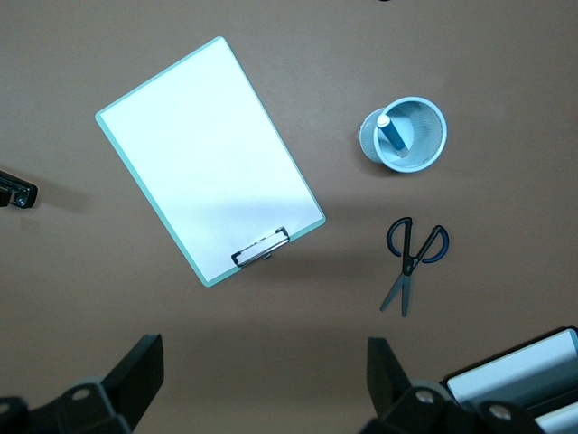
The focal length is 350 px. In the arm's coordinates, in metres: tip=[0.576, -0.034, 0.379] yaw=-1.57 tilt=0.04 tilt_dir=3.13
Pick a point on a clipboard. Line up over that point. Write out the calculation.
Clipboard: pixel (193, 135)
Spot straight below the gripper: (281, 218)
Error right in the picture ≈ -0.128 m
Error up in the picture ≈ 0.126 m
Picture right, in the arm's axes = (cos(yaw), sin(yaw)) = (cos(-1.57), sin(-1.57)) = (0.001, -1.000)
Picture up, in the arm's axes = (-sin(yaw), cos(yaw)) = (1.000, 0.001)
Move = error right × picture right + error up × picture up = -0.128 × (0.001, -1.000) + 0.126 × (1.000, 0.001) = (0.126, 0.128) m
Goal = tip + move = (0.576, -0.034) + (0.126, 0.128) = (0.702, 0.094) m
Length of the move = √(0.126² + 0.128²) = 0.180 m
Lined up already (within 0.02 m)? 0.180 ≥ 0.02, so no
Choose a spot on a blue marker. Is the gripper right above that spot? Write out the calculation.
Blue marker: pixel (386, 126)
Spot straight below the gripper: (281, 218)
Error right in the picture ≈ 0.125 m
Error up in the picture ≈ 0.125 m
Picture right, in the arm's axes = (cos(yaw), sin(yaw)) = (cos(-1.57), sin(-1.57)) = (0.001, -1.000)
Picture up, in the arm's axes = (-sin(yaw), cos(yaw)) = (1.000, 0.001)
Move = error right × picture right + error up × picture up = 0.125 × (0.001, -1.000) + 0.125 × (1.000, 0.001) = (0.125, -0.125) m
Goal = tip + move = (0.576, -0.034) + (0.125, -0.125) = (0.701, -0.159) m
Length of the move = √(0.125² + (-0.125)²) = 0.177 m
Lined up (within 0.02 m)? 0.177 ≥ 0.02, so no
